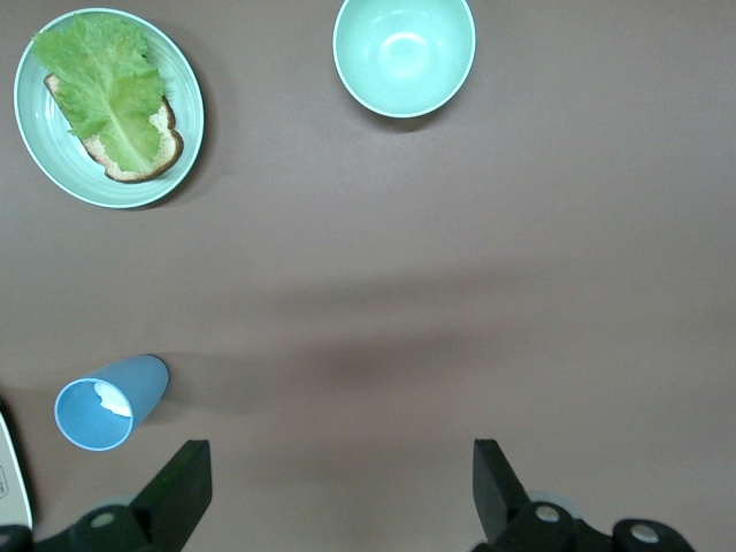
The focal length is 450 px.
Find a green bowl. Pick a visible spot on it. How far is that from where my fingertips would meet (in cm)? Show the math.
Where the fingertips would meet: at (343, 449), depth: about 16.4 cm
Green bowl: at (405, 52), depth: about 46.2 cm
Ahead = object depth - fingertip depth = 46.2 - 16.4 = 29.8 cm
Right of the fingertips: about 4.5 cm
Down from the fingertips: about -30.0 cm
Total distance = sqrt(ahead^2 + right^2 + down^2) = sqrt(29.8^2 + 4.5^2 + (-30.0)^2) = 42.5 cm
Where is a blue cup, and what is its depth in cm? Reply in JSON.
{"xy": [104, 405], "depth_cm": 50.8}
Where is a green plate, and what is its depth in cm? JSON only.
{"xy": [60, 154], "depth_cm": 48.8}
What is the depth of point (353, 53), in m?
0.452
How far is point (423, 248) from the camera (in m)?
0.511
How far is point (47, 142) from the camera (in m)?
0.484
